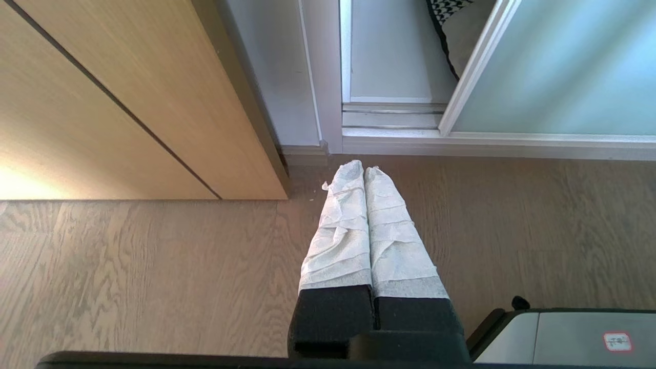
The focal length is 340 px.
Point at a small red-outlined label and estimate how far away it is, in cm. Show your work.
Location: (617, 340)
Opposite edges: (604, 342), (631, 342)
Span in the image = 631 - 604 = 27 px
Real span ≈ 3.3 cm
Distance = focal length × real span / span in the image = 340 × 3.3 / 27 = 41.6 cm
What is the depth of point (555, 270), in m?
0.712
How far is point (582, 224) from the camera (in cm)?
74.5
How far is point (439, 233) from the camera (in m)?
0.750
